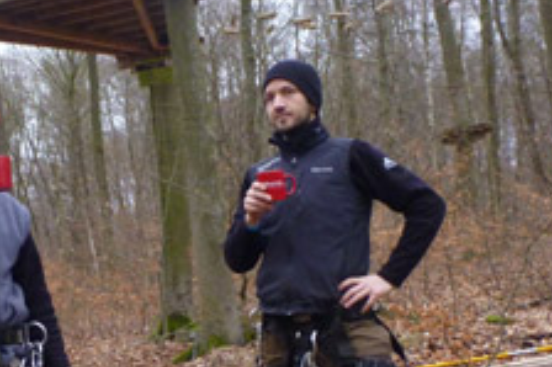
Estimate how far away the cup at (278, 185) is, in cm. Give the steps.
Edges: (256, 182), (296, 182)
Real span ~ 11.5 cm
Apparent span = 296 - 256 = 40 px
Focal length ~ 800 px
Depth = focal length * real span / apparent span = 800 * 11.5 / 40 = 230.0 cm
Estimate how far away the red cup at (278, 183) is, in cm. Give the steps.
Edges: (256, 182), (296, 182)
Real span ~ 11.5 cm
Apparent span = 296 - 256 = 40 px
Depth = focal length * real span / apparent span = 800 * 11.5 / 40 = 230.0 cm
